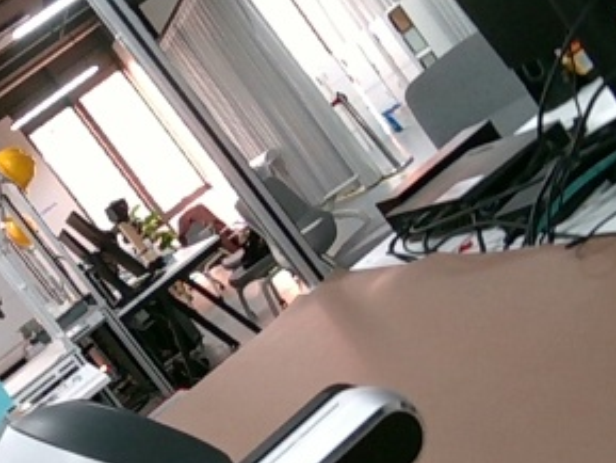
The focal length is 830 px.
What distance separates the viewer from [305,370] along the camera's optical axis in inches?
41.36

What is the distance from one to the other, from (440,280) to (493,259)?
76 mm

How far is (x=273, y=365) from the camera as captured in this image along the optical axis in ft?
3.832

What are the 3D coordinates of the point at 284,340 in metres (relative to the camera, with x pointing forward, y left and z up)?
(1.260, 0.038, -0.166)

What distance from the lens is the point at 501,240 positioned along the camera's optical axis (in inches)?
42.76

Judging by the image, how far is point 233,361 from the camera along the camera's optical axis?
1.358 m

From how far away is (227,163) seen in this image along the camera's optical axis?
143.0cm

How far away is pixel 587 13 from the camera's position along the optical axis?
35.79 inches

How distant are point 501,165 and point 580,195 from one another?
18.7cm

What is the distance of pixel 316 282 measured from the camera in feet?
4.798

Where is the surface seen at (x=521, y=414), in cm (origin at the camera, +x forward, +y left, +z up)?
(62.8, -15.4, -13.6)

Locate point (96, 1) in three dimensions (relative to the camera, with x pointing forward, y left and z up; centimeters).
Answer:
(138.0, 35.3, 38.4)

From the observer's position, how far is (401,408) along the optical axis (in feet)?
0.776

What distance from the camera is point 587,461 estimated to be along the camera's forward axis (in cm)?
52.8
